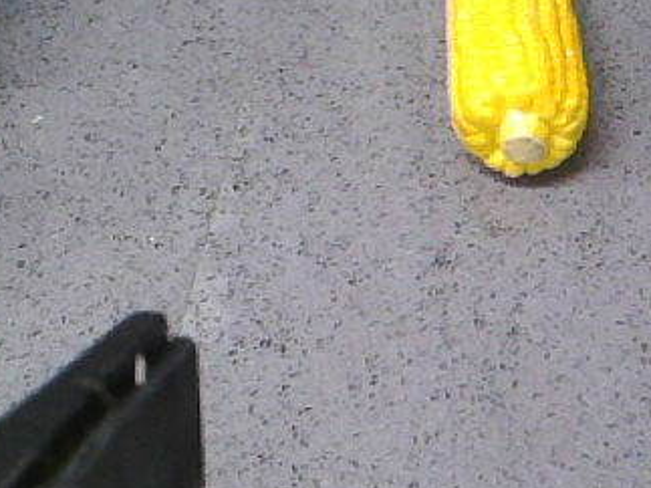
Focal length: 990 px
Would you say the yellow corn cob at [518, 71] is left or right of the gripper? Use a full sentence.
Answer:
From the hand's current position, the yellow corn cob at [518, 71] is to the right.
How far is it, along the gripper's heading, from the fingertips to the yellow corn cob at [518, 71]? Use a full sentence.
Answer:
Along where the gripper points, the separation between its tips and the yellow corn cob at [518, 71] is 8.8 in.
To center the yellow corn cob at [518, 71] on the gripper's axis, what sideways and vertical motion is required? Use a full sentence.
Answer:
Aligning the claw with the yellow corn cob at [518, 71] in the gripper frame takes 0.7 in right and 1.5 in down.
